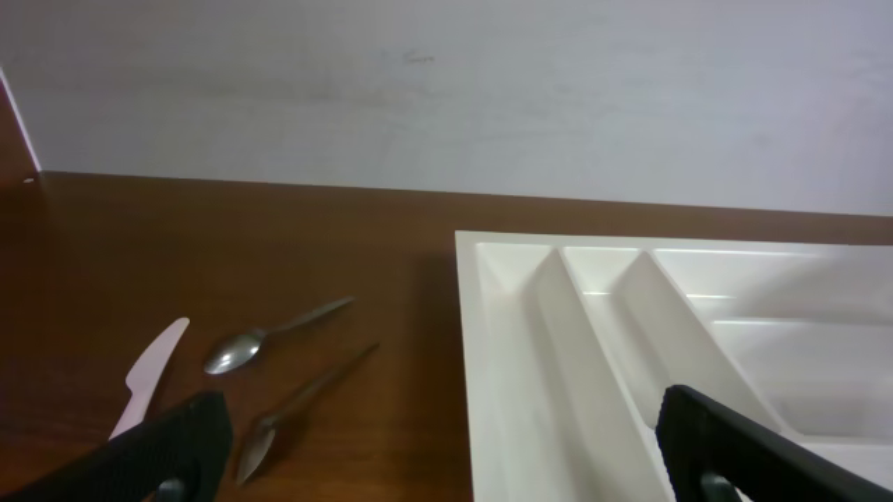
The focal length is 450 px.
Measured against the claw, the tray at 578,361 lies right.
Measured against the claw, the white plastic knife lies left.
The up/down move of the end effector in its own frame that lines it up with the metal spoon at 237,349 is 13.4 cm down.
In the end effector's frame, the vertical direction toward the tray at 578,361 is down.
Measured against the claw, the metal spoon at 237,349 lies left.
